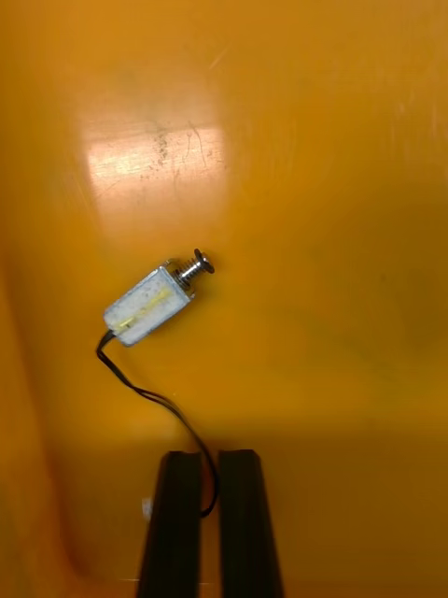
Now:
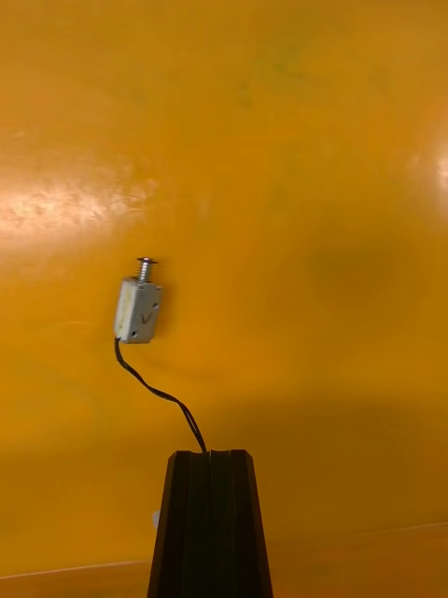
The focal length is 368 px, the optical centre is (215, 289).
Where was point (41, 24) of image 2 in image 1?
out of view
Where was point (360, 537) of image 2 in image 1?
out of view
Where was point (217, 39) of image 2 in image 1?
out of view
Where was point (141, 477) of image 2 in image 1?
[420, 479]
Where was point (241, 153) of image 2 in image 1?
out of view
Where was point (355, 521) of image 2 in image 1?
out of view
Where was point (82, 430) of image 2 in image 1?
[345, 407]
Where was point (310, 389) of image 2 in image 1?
out of view
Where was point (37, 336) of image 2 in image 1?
[297, 269]
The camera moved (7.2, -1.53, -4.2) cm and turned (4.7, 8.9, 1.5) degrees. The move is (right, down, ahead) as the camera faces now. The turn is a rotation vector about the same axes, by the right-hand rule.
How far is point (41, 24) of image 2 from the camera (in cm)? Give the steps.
Match in image 1: out of view, so can't triangulate
Depth by eye ≈ 12.1 cm
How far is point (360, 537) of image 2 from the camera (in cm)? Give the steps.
Match in image 1: out of view, so can't triangulate
Depth by eye ≈ 15.1 cm
